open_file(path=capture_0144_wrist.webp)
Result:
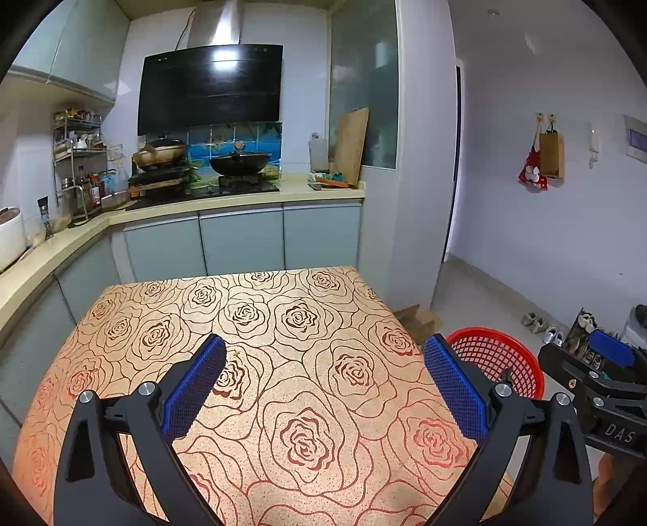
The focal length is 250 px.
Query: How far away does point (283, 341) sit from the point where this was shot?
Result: around 36.8 centimetres
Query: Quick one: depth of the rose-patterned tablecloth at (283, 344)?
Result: around 36.2 centimetres
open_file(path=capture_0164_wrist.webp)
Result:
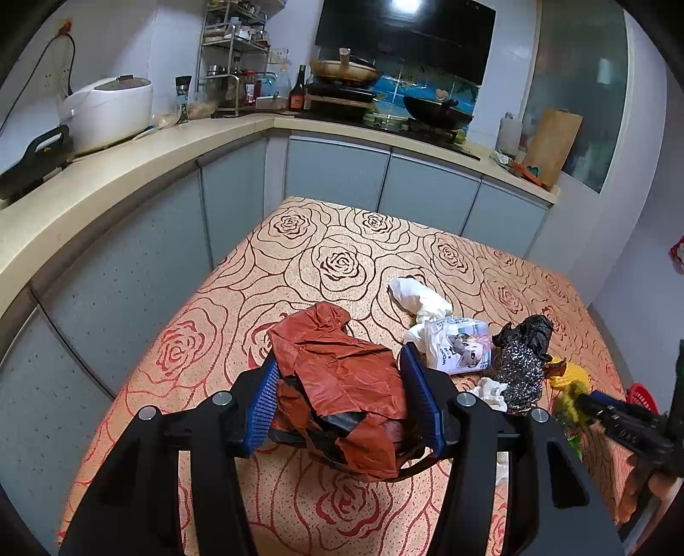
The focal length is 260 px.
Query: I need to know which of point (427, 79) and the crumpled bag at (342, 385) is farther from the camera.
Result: point (427, 79)
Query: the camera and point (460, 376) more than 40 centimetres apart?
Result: nope
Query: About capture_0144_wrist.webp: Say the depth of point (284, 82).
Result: around 122.4 centimetres
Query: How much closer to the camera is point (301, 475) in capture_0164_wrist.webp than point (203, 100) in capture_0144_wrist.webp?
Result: 89.0 centimetres
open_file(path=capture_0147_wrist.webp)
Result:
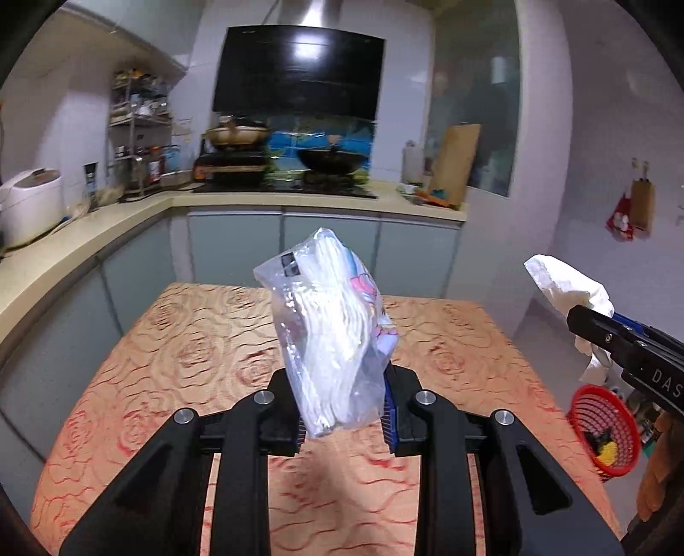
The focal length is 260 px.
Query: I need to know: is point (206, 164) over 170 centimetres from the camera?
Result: nope
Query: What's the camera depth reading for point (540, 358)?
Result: around 136.2 centimetres
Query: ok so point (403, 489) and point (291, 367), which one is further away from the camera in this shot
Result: point (403, 489)
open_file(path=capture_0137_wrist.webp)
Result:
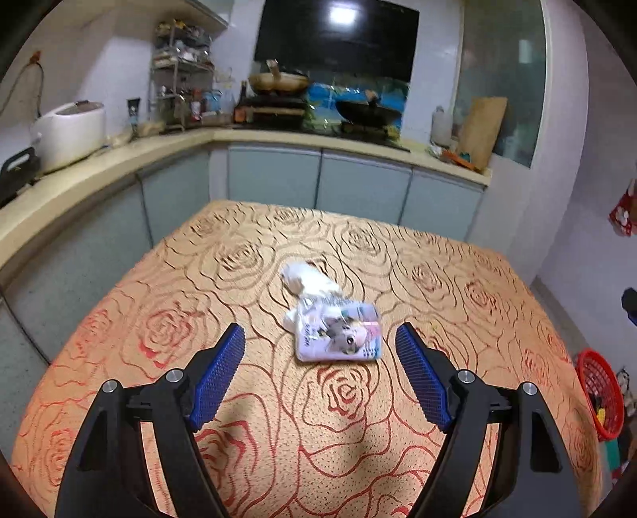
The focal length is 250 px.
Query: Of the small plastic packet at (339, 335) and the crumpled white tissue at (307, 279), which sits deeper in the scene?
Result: the crumpled white tissue
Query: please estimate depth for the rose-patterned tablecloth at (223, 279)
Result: around 27.7 centimetres
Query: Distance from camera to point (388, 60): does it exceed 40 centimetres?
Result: yep
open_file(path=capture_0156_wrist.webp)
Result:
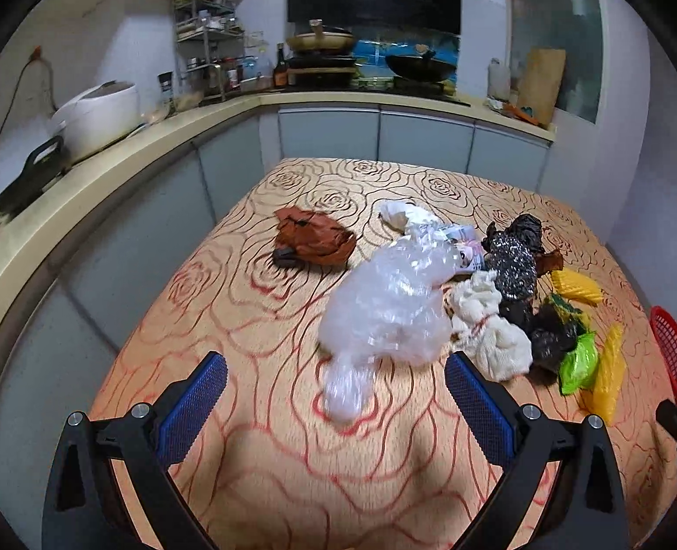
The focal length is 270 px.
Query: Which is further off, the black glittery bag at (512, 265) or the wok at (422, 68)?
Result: the wok
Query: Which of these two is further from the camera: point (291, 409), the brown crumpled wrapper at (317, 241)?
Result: the brown crumpled wrapper at (317, 241)
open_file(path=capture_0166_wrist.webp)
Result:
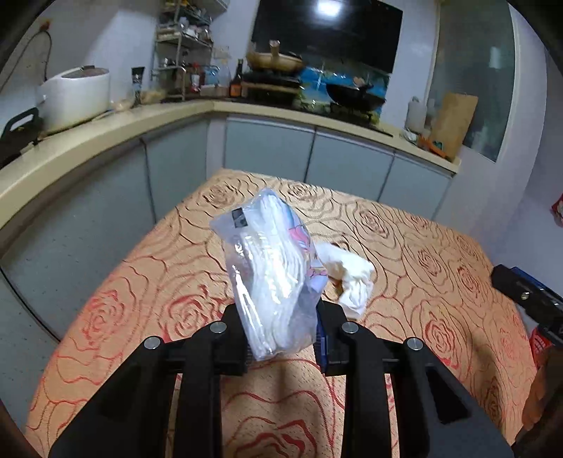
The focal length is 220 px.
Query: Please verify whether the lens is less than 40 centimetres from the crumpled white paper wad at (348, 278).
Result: yep
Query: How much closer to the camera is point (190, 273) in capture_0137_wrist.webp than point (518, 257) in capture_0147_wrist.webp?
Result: 57.0 centimetres
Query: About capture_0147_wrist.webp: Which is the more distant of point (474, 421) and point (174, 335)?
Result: point (174, 335)
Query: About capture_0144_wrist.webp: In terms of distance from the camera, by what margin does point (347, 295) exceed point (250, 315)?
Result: around 7.0 centimetres
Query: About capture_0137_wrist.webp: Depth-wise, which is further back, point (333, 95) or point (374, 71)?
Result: point (333, 95)
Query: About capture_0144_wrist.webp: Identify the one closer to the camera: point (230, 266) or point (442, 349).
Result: point (442, 349)
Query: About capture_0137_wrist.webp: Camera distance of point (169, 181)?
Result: around 59.0 centimetres
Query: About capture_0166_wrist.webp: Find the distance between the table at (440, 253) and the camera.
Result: around 31.3 centimetres
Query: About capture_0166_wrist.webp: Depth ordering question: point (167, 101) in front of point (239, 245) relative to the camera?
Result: nope
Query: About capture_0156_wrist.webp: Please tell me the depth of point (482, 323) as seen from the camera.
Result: around 17.6 centimetres
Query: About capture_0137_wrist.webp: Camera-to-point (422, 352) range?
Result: around 8.9 centimetres
